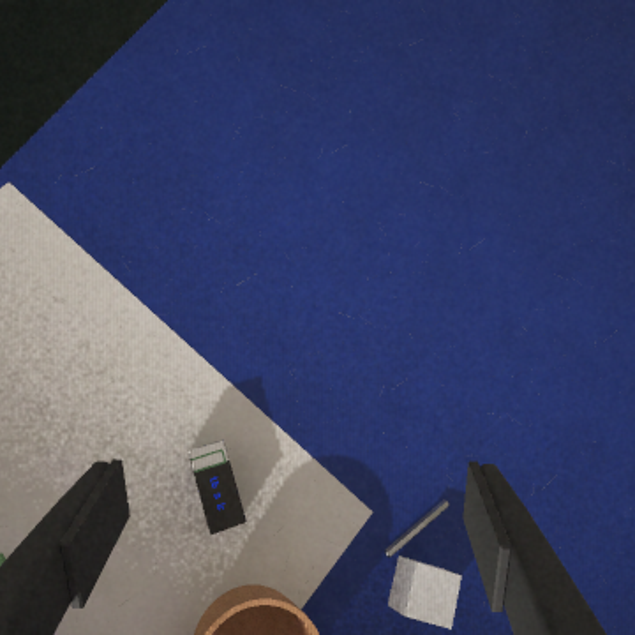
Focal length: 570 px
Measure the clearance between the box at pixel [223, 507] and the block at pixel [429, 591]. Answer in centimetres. about 13.2 cm
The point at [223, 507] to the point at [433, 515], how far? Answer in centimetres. about 17.7 cm
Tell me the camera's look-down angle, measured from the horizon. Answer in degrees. about 70°
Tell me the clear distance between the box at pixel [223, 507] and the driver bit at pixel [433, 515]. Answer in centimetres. about 11.8 cm
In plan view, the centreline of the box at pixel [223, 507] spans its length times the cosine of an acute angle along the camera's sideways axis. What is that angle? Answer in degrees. about 72°
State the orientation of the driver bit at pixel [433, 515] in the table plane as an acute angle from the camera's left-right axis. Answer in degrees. about 35°
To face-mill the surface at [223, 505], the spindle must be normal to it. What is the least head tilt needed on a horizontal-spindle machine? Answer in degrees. about 90°
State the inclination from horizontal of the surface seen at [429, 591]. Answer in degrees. about 0°
